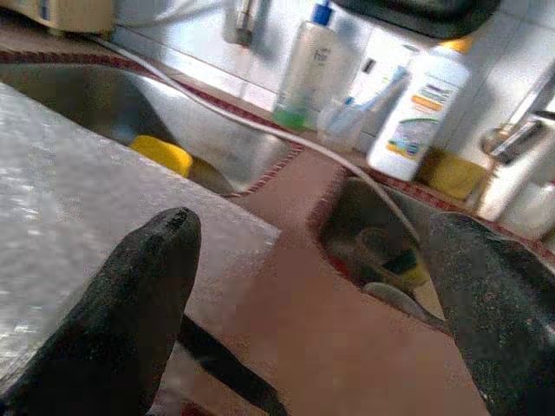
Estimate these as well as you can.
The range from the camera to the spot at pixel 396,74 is 50.5 centimeters.
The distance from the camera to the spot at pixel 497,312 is 6.9 centimeters.
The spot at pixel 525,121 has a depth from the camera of 48.8 centimeters.
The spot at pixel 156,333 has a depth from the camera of 7.3 centimeters.
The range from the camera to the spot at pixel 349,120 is 55.1 centimeters.
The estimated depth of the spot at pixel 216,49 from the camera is 63.8 centimeters.
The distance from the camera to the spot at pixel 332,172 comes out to 47.9 centimeters.
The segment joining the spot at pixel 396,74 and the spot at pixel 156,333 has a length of 52.1 centimeters.
